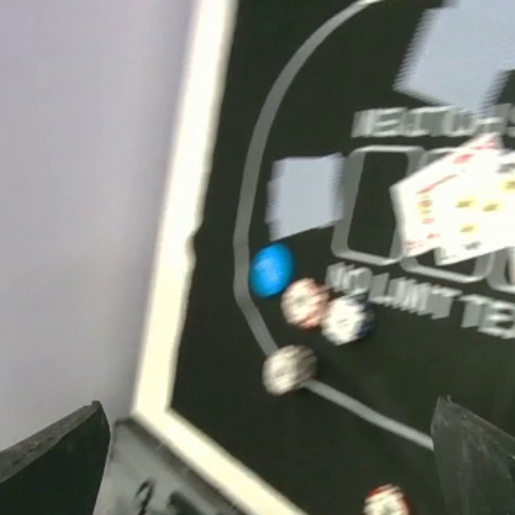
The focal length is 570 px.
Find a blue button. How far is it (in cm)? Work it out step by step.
Pixel: (270, 270)
Edge pixels: (271, 245), (271, 295)
Apparent span = 295 − 245 = 50 px
True span ≈ 5.0 cm
Depth = focal length × true span / apparent span = 570 × 5.0 / 50 = 57.0 cm
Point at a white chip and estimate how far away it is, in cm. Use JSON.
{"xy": [387, 514], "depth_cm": 45.8}
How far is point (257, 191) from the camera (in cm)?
60.7
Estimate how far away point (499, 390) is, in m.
0.394
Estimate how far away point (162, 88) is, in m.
0.763
